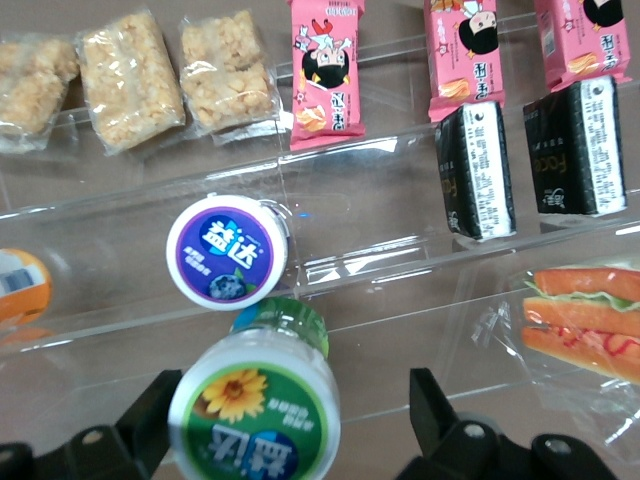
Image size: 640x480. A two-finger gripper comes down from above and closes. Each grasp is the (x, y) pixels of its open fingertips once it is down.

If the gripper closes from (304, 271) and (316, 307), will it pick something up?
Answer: Yes

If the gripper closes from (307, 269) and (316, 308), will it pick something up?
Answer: Yes

